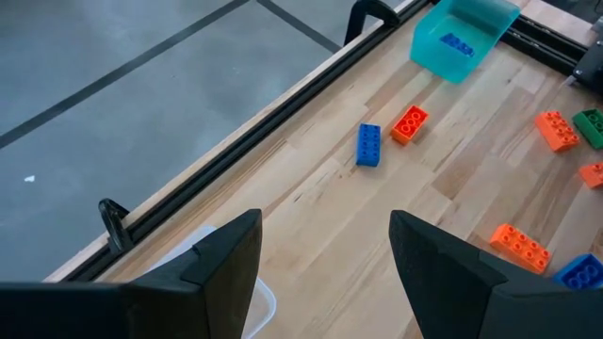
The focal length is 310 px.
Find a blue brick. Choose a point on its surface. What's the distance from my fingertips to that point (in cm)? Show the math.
Where the fingertips would meet: at (331, 225), depth ≈ 11.0 cm
Blue brick: at (369, 131), depth ≈ 46.8 cm
Ahead = object depth - fingertip depth = 46.8 - 11.0 = 35.8 cm
Right of the fingertips ≈ 9.1 cm
Down from the fingertips ≈ -8.2 cm
Total distance = √(ahead² + right² + down²) = √(35.8² + 9.1² + (-8.2)²) = 37.8 cm
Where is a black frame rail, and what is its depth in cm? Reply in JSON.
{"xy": [529, 37], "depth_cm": 59.4}
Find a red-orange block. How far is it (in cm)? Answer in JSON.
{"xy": [524, 250], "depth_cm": 39.1}
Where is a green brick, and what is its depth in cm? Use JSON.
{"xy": [587, 119], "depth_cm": 48.8}
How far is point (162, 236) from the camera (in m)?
0.41
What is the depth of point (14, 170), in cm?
143.7
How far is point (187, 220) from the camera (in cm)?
41.6
